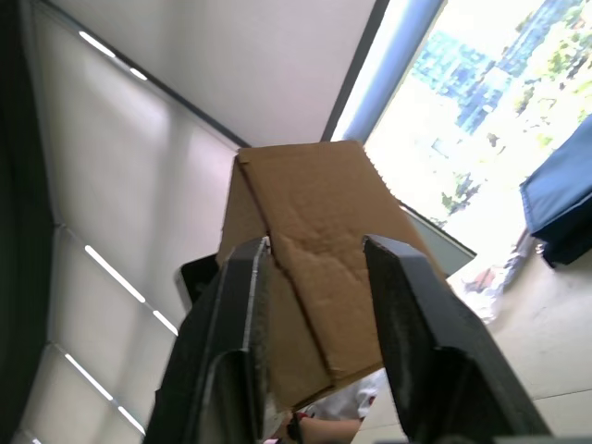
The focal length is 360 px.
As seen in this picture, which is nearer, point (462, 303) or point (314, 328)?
point (462, 303)

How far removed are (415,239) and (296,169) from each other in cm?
5.1

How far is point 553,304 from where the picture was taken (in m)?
0.407

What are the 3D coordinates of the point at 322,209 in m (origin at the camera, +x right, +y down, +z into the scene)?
(0.009, -0.005, 0.126)

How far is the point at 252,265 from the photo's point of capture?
78 mm

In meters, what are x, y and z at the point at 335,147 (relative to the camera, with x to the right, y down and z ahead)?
(0.016, -0.031, 0.148)

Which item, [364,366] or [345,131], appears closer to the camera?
[364,366]

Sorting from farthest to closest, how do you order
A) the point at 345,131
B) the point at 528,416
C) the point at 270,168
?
the point at 345,131, the point at 270,168, the point at 528,416

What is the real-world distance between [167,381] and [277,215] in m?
0.066

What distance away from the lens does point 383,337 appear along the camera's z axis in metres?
0.083

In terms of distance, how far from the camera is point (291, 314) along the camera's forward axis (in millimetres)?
108

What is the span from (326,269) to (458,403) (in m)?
0.055

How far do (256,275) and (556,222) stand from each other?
432 mm

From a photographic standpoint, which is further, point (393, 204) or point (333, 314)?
point (393, 204)

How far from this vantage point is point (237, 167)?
0.419 feet

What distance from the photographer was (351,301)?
107mm

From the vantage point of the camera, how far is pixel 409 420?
6.9 centimetres

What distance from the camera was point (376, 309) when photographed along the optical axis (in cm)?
8.9

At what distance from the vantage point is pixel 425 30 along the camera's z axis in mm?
900

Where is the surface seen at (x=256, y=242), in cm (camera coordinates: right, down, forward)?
(-1.0, 0.4, 9.0)

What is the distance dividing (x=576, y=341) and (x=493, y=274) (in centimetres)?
21.8

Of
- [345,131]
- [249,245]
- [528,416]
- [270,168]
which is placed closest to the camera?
[528,416]

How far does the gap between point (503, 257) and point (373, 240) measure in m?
0.549
